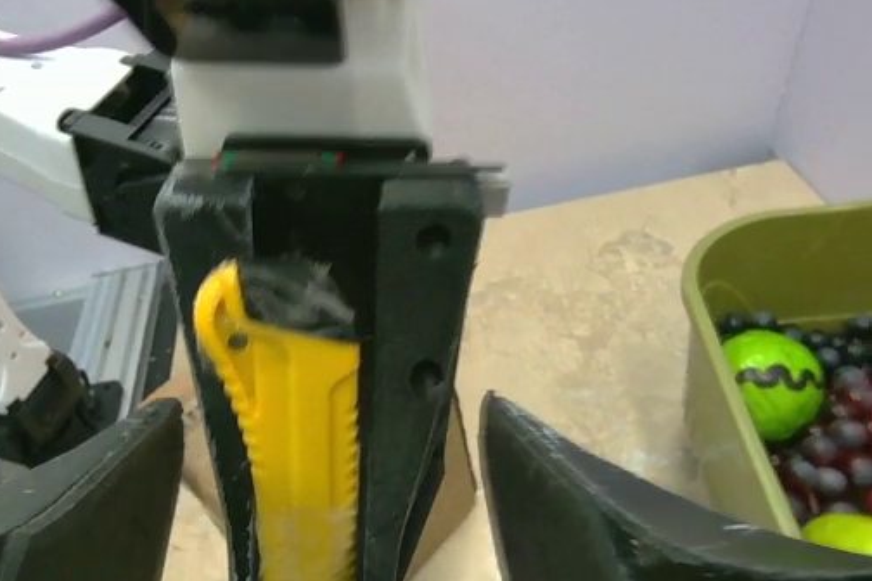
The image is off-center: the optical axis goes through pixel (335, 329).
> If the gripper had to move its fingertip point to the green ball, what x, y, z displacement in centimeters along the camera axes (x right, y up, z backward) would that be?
(29.7, -1.0, -30.1)
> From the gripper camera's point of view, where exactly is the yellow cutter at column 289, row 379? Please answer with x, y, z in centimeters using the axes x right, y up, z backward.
(-0.9, -1.0, -13.8)
